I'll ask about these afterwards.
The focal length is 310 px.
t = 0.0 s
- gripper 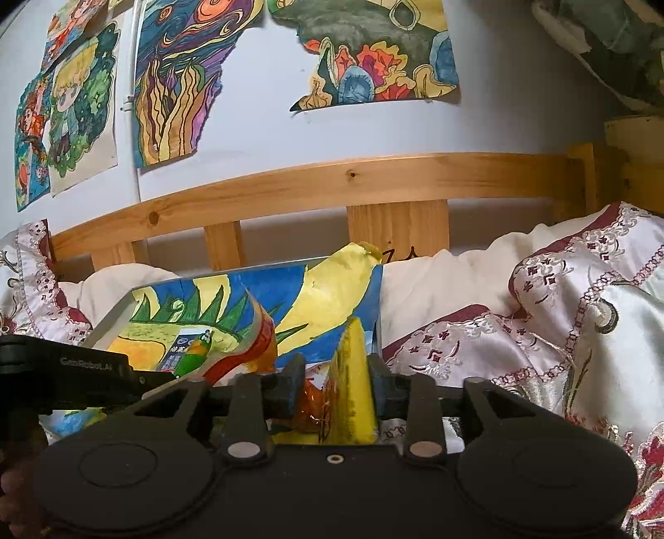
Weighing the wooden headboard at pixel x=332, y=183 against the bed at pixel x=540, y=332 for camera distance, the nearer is the bed.
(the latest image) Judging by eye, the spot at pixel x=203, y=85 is 379 millimetres from the camera.
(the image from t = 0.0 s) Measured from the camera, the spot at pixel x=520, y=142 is 354 millimetres away.
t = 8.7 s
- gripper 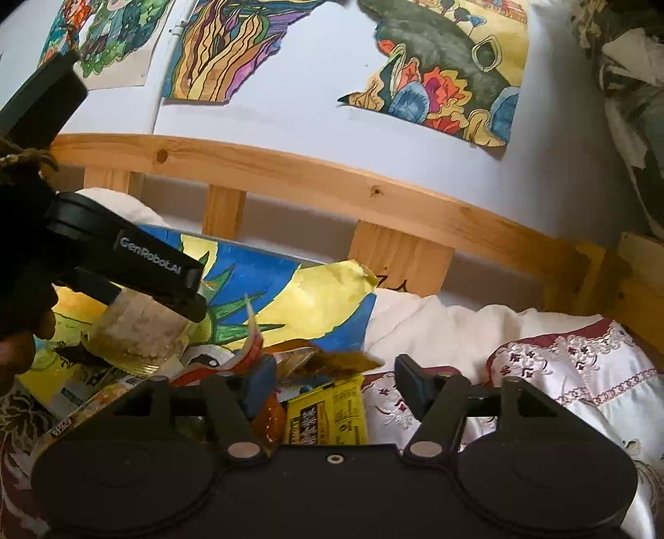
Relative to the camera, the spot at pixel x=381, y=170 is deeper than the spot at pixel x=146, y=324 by 196 millimetres.
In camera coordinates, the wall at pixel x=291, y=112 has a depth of 374 millimetres.
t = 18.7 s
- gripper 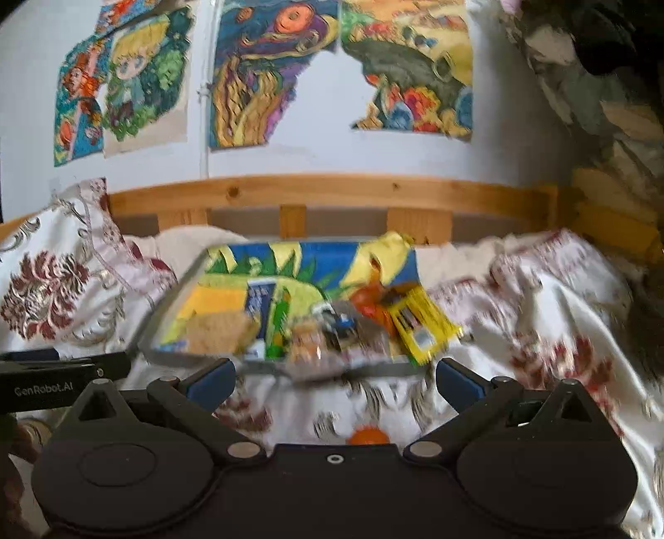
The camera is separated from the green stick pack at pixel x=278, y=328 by 373 millimetres.
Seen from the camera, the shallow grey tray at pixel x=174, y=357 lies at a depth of 329 millimetres.
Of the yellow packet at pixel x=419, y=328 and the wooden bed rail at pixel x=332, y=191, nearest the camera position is the yellow packet.
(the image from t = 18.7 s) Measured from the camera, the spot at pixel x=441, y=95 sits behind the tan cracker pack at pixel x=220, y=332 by 134 millimetres.
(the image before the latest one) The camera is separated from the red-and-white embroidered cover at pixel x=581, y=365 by 187 millimetres.
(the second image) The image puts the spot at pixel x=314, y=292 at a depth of 317 millimetres.
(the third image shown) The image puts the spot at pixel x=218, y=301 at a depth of 452 millimetres.
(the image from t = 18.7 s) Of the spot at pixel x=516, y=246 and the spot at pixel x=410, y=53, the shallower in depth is the spot at pixel x=516, y=246.
